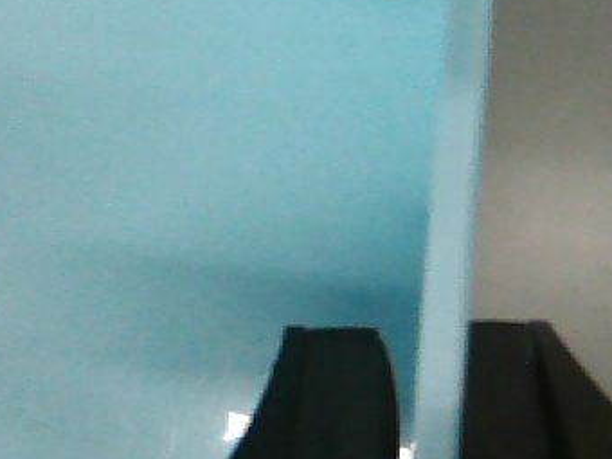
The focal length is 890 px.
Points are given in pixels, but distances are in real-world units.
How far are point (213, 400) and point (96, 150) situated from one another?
0.063 metres

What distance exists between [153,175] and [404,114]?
5.8 cm

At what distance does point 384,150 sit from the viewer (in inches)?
7.98

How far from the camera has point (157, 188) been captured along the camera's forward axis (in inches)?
8.16

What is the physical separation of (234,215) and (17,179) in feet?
0.163

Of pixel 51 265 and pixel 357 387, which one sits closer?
pixel 357 387

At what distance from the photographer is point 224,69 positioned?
20.5 centimetres

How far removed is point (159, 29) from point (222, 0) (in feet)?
0.052

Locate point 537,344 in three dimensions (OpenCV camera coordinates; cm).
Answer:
(2.7, 1.4, 10.4)

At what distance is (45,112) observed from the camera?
20.9 centimetres

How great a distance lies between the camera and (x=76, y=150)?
20.9 centimetres

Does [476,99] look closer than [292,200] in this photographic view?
Yes

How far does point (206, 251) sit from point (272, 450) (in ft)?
0.385

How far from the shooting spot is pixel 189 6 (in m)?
0.208

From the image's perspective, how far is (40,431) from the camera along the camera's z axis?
0.210 metres

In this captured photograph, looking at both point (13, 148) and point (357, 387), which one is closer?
point (357, 387)

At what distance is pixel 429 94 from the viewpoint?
202mm

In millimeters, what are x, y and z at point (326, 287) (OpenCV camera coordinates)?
(5, 13, 205)

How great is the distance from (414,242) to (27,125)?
0.092 meters

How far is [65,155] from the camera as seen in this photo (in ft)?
0.685

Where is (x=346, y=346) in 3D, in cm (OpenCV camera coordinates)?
(0.5, 1.4, 10.6)
